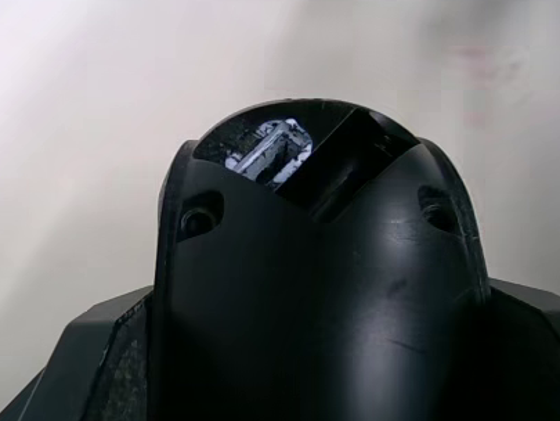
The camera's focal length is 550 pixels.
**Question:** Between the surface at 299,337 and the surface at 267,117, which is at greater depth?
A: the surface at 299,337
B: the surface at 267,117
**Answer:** B

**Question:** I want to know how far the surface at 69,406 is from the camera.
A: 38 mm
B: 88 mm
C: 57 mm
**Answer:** C

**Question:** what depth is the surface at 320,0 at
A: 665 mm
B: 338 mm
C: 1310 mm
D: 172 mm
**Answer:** B

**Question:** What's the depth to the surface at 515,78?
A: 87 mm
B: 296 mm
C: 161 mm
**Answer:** B

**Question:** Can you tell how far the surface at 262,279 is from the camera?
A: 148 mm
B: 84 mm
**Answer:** B

